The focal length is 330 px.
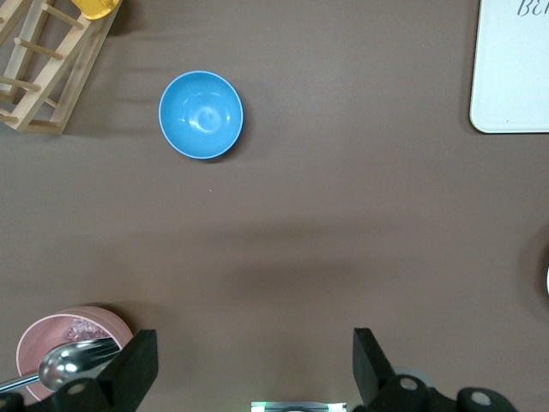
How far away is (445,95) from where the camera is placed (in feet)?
1.777

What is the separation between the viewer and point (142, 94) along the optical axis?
566 millimetres

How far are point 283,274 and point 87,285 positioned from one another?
380 millimetres

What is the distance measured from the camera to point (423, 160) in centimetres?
56.3

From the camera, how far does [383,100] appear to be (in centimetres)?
54.8

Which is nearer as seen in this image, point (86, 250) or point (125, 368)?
point (125, 368)

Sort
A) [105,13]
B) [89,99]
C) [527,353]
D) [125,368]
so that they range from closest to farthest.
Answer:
[125,368] → [105,13] → [89,99] → [527,353]

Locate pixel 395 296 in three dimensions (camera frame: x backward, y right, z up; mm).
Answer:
(-611, 219, -160)

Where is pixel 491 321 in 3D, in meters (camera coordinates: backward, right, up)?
(-0.611, 0.399, -0.207)

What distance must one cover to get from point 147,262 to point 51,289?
207 mm

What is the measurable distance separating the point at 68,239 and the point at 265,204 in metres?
0.380

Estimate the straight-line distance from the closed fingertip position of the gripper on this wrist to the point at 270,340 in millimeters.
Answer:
513

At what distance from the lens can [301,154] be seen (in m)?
0.571

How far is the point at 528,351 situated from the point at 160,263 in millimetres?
710

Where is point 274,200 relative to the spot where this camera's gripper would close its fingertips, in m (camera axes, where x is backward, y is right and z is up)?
(-0.424, 0.006, 0.079)

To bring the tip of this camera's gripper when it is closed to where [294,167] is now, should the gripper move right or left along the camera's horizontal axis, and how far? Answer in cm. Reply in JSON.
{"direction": "right", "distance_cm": 4.0}

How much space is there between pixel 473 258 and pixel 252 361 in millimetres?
456

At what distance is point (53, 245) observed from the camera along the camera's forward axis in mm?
626

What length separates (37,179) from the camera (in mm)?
603

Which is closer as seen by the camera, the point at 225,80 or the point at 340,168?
the point at 225,80

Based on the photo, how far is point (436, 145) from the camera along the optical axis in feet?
1.828

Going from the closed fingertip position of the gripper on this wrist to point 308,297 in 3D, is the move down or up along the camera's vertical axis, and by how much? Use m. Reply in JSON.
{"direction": "down", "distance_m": 0.101}

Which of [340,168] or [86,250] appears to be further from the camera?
[86,250]

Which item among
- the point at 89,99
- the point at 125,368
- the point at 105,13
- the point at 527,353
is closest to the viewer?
the point at 125,368

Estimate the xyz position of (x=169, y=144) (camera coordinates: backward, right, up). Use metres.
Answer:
(-0.579, -0.188, 0.114)

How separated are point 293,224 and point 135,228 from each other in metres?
0.293

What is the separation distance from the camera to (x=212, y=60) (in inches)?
21.62
